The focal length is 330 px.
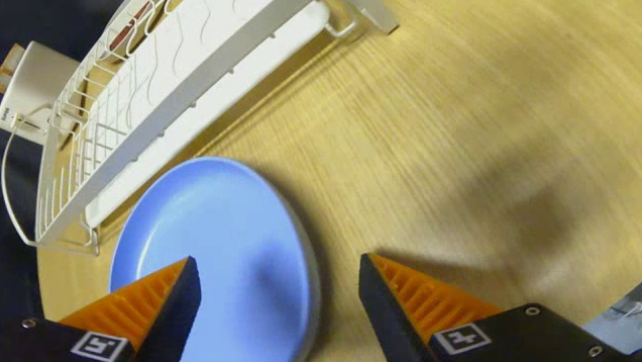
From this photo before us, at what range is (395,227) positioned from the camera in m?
0.163

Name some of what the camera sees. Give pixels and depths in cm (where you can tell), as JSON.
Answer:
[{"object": "white rack", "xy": [182, 76]}, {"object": "blue plate", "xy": [222, 268], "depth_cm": 20.1}]

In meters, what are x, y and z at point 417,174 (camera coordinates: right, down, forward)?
(0.050, -0.003, 0.165)

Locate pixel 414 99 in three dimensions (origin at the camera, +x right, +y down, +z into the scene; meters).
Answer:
(0.054, -0.051, 0.177)

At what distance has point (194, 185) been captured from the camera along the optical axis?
0.748 feet

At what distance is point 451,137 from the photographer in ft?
0.528

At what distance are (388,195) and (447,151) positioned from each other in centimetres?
4.0

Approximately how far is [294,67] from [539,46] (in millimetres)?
173

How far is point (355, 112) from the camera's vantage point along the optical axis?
0.194 meters

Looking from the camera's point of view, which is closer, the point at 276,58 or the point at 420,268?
the point at 420,268

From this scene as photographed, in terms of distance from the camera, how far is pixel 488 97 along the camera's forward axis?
15.5cm

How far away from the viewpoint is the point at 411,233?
0.158 m

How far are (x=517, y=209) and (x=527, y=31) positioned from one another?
0.381ft

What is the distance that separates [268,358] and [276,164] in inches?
5.48

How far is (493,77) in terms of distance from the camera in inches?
6.14

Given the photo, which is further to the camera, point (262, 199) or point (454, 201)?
point (262, 199)

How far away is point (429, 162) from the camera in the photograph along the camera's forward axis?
164mm

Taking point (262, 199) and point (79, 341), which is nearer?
point (79, 341)
